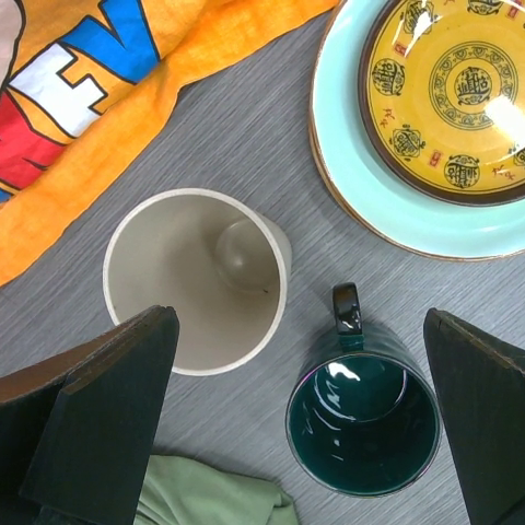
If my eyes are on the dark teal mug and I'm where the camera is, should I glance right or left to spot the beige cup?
Left
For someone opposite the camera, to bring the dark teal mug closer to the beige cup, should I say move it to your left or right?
Right
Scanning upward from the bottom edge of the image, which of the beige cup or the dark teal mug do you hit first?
The dark teal mug
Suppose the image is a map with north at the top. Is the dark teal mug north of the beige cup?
No
